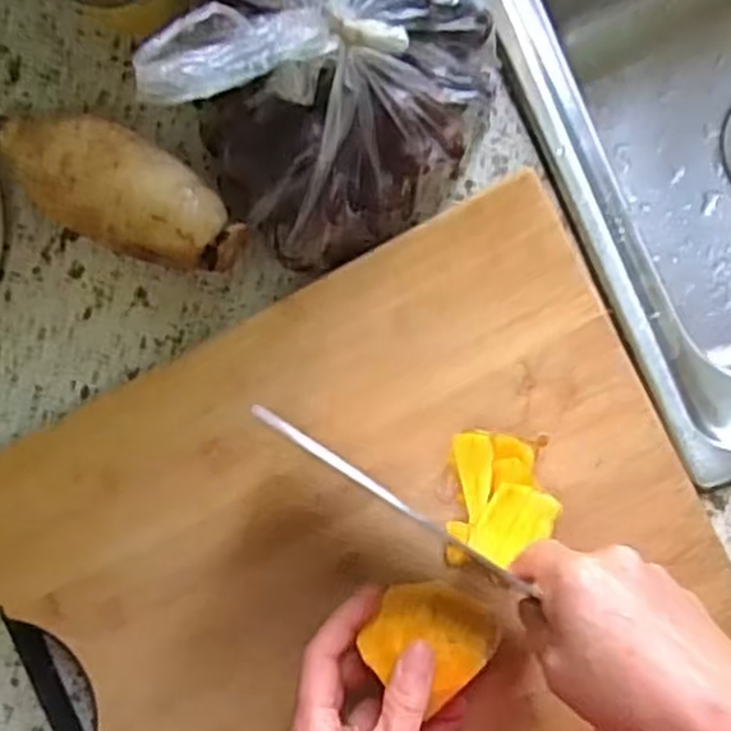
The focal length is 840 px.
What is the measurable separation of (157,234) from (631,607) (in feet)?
1.007

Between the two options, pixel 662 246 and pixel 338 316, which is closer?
pixel 338 316

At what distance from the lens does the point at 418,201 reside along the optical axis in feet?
1.629

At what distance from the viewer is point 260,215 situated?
1.550 feet

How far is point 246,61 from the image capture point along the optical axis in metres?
0.389

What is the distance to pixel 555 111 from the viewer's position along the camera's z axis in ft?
1.610

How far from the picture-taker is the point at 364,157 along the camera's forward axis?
0.455 metres

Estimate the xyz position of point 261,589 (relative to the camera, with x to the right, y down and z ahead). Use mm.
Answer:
(-60, 130, 473)

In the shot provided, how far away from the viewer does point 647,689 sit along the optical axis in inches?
12.16

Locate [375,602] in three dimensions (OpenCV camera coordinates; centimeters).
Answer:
(0.5, 12.4, 42.5)

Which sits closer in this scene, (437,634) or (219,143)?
(437,634)

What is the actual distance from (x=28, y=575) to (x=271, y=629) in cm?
15.4

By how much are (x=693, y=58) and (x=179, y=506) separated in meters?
0.531

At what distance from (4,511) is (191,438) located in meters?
0.125

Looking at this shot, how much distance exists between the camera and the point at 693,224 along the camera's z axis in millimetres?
674

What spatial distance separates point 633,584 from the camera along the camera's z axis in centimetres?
34.2

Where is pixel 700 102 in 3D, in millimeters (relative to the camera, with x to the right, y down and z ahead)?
(268, -207, 687)

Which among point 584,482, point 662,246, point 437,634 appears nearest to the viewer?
point 437,634

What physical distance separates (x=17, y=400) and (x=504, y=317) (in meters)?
0.311

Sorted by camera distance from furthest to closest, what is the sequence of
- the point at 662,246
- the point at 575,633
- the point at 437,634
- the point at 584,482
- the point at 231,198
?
1. the point at 662,246
2. the point at 231,198
3. the point at 584,482
4. the point at 437,634
5. the point at 575,633

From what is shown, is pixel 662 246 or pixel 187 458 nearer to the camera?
pixel 187 458

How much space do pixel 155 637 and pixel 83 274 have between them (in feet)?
0.748

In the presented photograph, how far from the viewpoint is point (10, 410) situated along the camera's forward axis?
1.772ft
